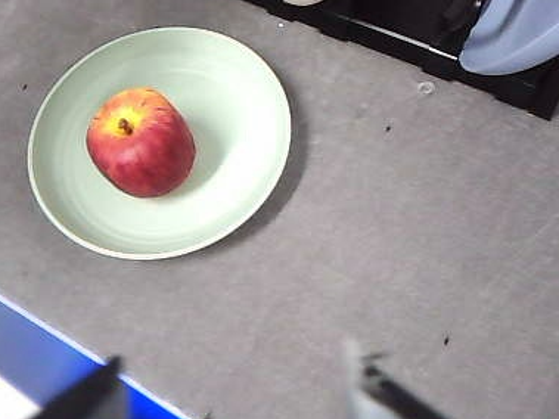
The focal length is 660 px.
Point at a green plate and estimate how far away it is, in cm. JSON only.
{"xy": [230, 99], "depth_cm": 51.9}
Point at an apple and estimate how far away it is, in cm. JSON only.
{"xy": [142, 145], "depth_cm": 44.2}
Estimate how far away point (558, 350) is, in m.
0.420
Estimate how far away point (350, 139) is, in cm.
49.9
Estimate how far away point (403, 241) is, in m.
0.462
